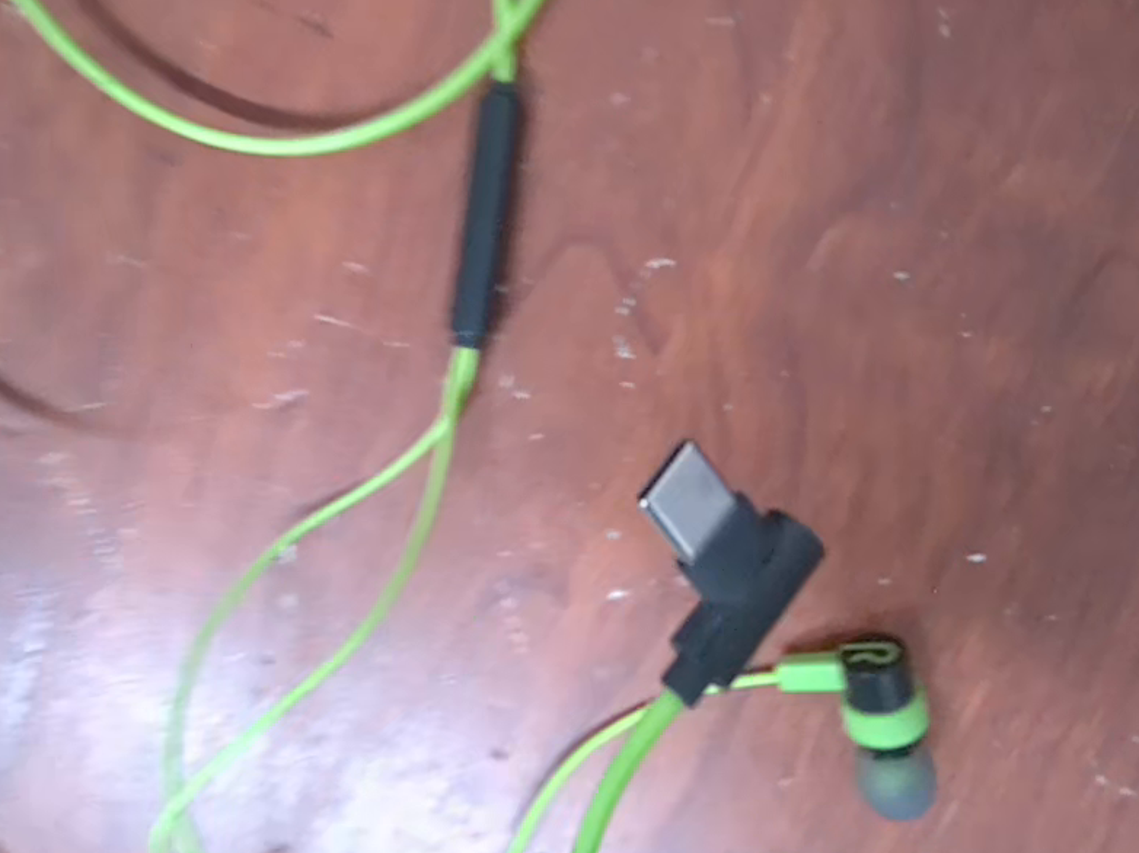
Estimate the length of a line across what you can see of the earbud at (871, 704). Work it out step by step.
Real size ≈ 2.6 cm
Endpoints: (831, 652), (936, 790)
Apparent size = √((936 - 831)² + (790 - 652)²) = 173 px
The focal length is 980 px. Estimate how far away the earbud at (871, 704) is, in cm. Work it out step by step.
Depth = focal length · real size / apparent size = 980 · 2.6 / 173 = 14.7 cm
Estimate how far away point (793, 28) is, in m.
0.14
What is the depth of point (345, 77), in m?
0.15
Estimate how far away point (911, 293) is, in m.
0.14
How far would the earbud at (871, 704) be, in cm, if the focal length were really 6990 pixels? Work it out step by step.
Depth = focal length · real size / apparent size = 6990 · 2.6 / 173 = 105.1 cm
